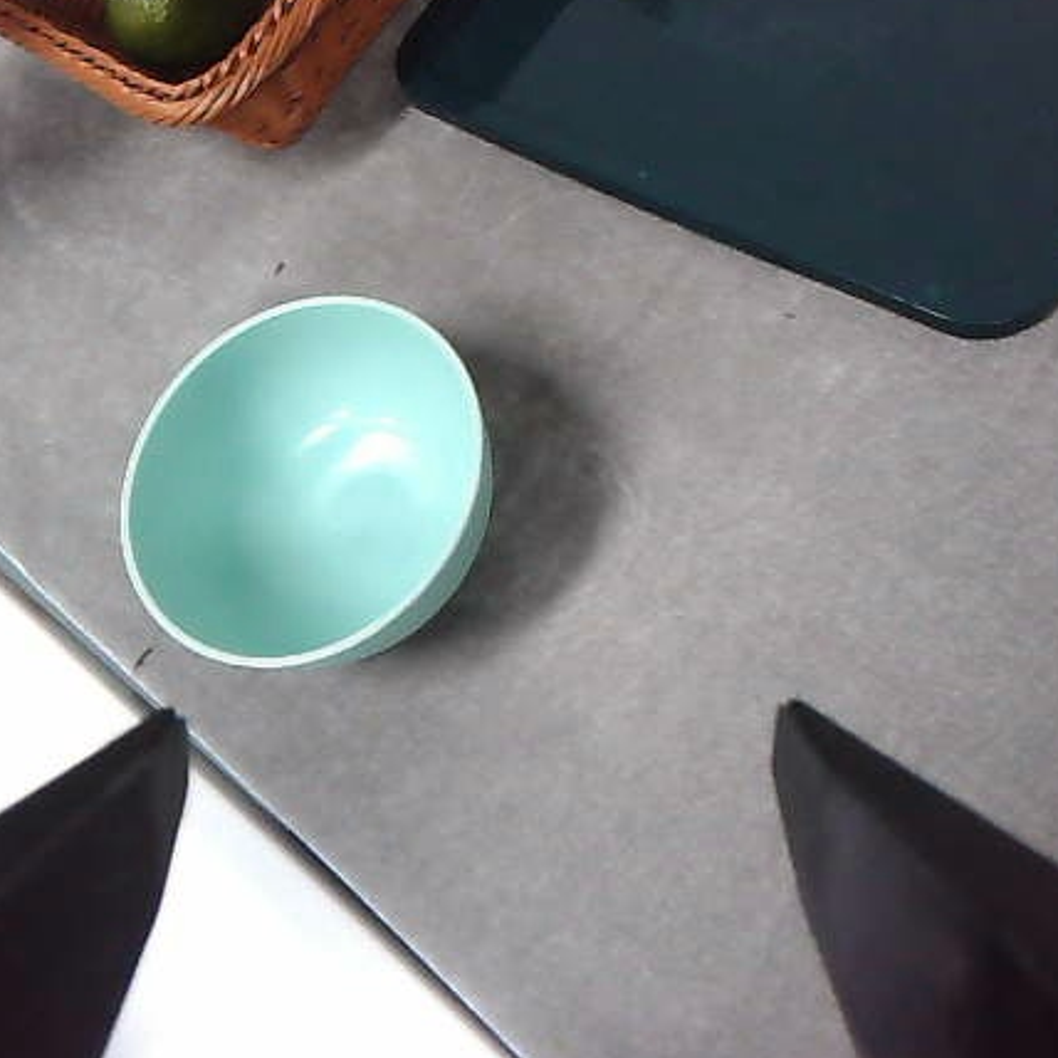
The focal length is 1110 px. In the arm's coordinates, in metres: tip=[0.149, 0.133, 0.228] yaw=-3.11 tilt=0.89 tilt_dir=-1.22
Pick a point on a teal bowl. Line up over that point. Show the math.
Teal bowl: at (307, 483)
Spot straight below the gripper: (759, 912)
Offset right in the image: about -0.139 m
Offset up in the image: about 0.141 m
Image right, in the arm's axes = (cos(yaw), sin(yaw)) = (cos(-3.11), sin(-3.11)) = (-1.000, -0.032)
Image up, in the arm's axes = (-sin(yaw), cos(yaw)) = (0.032, -1.000)
Move = offset right * image right + offset up * image up = -0.139 * (-1.000, -0.032) + 0.141 * (0.032, -1.000) = (0.144, -0.137) m
Goal = tip + move = (0.149, 0.133) + (0.144, -0.137) = (0.293, -0.004) m
Length of the move = sqrt(0.144^2 + (-0.137)^2) = 0.199 m
Lined up before the move (within 0.02 m)? 0.199 >= 0.02, so no
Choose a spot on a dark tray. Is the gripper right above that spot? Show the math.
Dark tray: at (908, 92)
Spot straight below the gripper: (759, 912)
Offset right in the image: about 0.076 m
Offset up in the image: about 0.252 m
Image right, in the arm's axes = (cos(yaw), sin(yaw)) = (cos(-3.11), sin(-3.11)) = (-1.000, -0.032)
Image up, in the arm's axes = (-sin(yaw), cos(yaw)) = (0.032, -1.000)
Move = offset right * image right + offset up * image up = 0.076 * (-1.000, -0.032) + 0.252 * (0.032, -1.000) = (-0.068, -0.254) m
Goal = tip + move = (0.149, 0.133) + (-0.068, -0.254) = (0.081, -0.121) m
Length of the move = sqrt((-0.068)^2 + (-0.254)^2) = 0.263 m
Lined up (within 0.02 m)? 0.263 >= 0.02, so no
